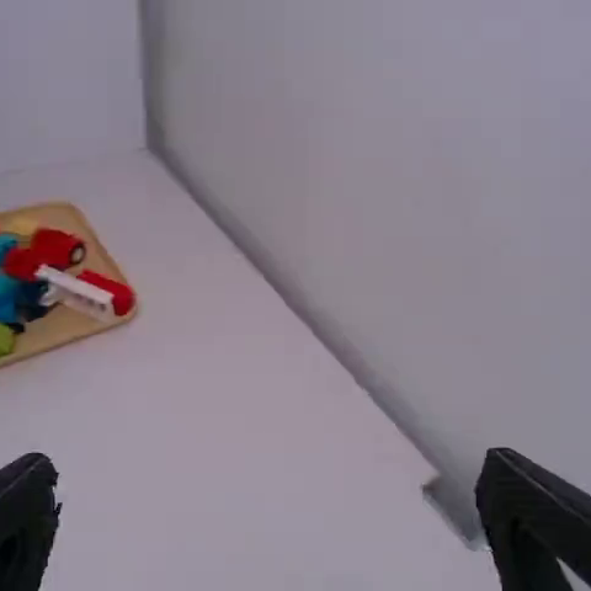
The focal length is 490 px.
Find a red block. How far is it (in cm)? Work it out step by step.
Pixel: (123, 301)
Opposite edges: (92, 271), (131, 308)
Size in the image = √((131 - 92)² + (308 - 271)²) = 54 px
Real size ≈ 6.6 cm
Depth = focal length × real size / size in the image = 490 × 6.6 / 54 = 59.9 cm
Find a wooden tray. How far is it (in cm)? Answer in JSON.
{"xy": [63, 326], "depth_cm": 54.7}
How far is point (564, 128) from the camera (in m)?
0.317
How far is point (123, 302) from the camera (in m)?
0.557
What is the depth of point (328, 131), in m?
0.507
